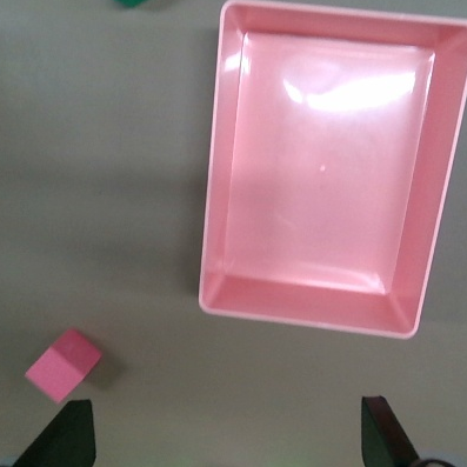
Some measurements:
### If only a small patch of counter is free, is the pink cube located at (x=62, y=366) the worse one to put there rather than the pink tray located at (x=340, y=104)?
no

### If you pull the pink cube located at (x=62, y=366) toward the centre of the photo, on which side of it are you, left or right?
right

